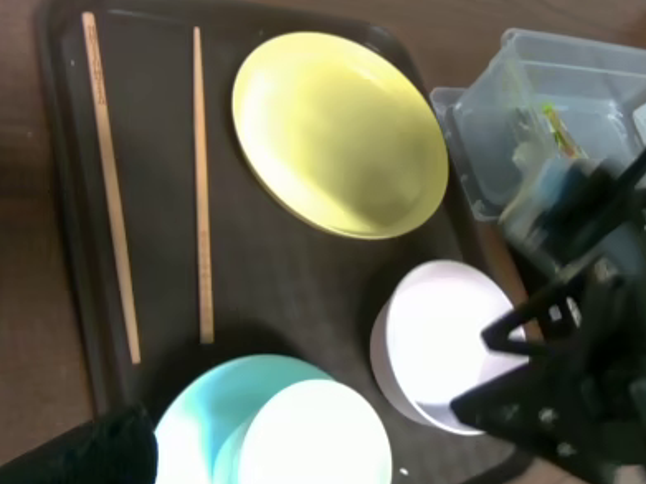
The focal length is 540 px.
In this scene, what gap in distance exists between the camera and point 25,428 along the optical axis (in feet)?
0.94

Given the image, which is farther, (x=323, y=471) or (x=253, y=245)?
(x=253, y=245)

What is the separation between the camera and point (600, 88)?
578 millimetres

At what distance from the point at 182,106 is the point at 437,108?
231 mm

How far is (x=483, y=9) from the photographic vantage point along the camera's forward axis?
607 mm

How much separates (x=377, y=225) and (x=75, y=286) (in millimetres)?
206

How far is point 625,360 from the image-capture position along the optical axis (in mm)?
193

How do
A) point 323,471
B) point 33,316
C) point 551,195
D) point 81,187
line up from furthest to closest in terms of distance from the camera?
1. point 81,187
2. point 33,316
3. point 323,471
4. point 551,195

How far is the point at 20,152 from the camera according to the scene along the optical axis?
13.41 inches

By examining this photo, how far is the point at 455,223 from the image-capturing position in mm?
454

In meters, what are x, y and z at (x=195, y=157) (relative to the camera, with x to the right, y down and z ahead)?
(-0.084, -0.057, 0.382)

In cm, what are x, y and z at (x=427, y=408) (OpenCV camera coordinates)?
(7.3, 11.6, 36.5)

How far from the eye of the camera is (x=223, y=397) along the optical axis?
10.83 inches

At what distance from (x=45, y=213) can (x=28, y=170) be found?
0.093 ft

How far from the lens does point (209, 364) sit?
0.33 metres

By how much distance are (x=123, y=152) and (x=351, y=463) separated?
0.24 m

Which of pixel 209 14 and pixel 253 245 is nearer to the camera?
pixel 253 245

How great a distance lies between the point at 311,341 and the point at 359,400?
0.10m

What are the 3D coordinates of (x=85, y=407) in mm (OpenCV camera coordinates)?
(-123, 87, 301)

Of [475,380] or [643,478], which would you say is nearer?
[475,380]

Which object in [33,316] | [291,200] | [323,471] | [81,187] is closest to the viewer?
[323,471]

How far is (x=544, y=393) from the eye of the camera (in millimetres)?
208

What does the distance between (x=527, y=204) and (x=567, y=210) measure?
0.60 inches
